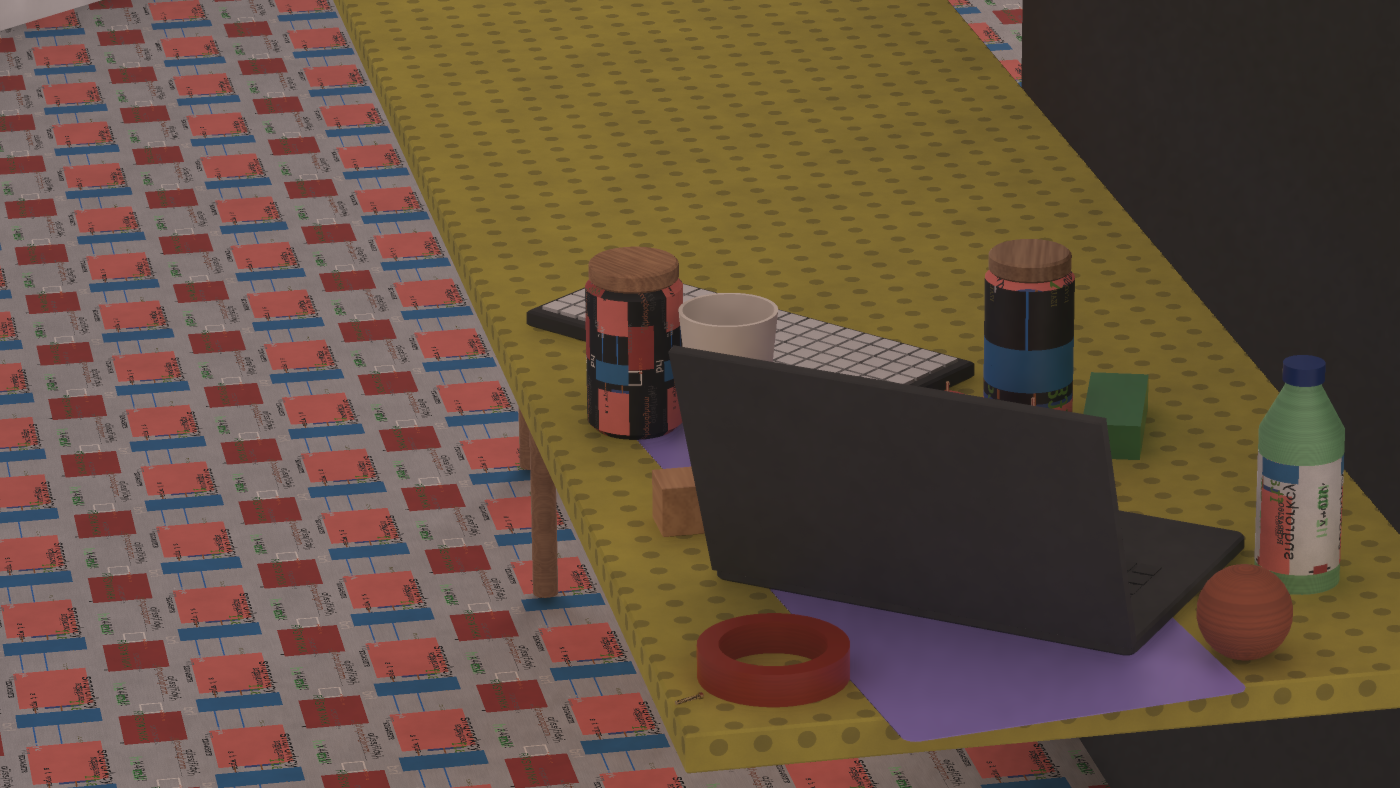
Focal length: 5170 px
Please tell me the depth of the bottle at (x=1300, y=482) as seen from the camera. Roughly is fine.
366 cm.

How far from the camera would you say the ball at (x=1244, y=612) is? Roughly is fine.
355 cm.

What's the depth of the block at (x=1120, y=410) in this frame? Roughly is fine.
396 cm.

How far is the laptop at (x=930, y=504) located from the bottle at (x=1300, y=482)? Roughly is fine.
28 cm.

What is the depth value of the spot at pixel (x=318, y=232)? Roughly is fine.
686 cm.

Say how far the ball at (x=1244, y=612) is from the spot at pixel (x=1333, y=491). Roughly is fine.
17 cm.

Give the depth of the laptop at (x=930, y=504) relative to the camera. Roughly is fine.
358 cm.

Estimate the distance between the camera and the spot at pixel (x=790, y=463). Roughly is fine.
362 cm.

